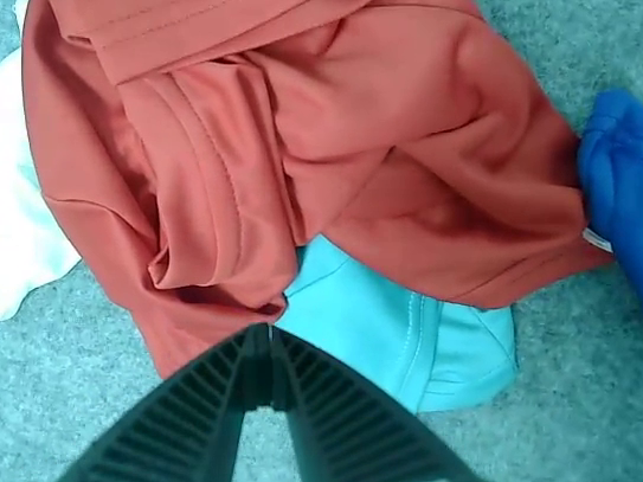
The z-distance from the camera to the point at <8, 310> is 27.2 centimeters.
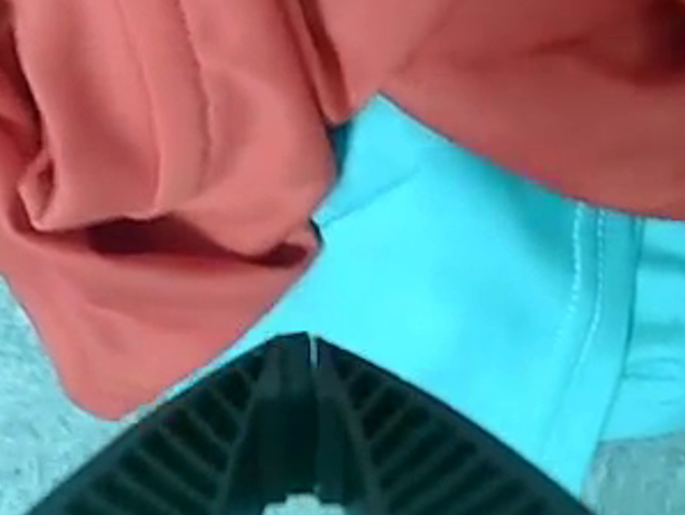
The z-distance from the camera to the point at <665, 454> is 25.5 centimeters.
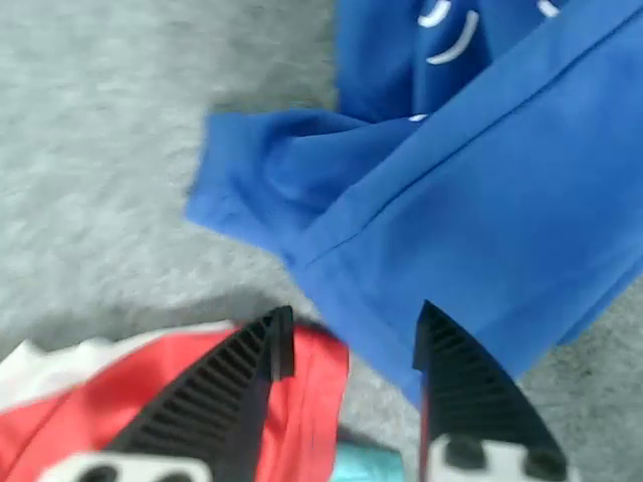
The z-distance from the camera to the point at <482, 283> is 19.1 centimeters.
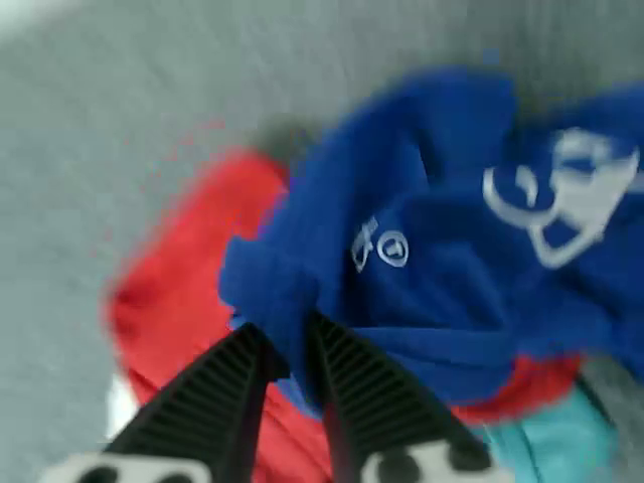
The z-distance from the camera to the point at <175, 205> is 31.9 centimeters.
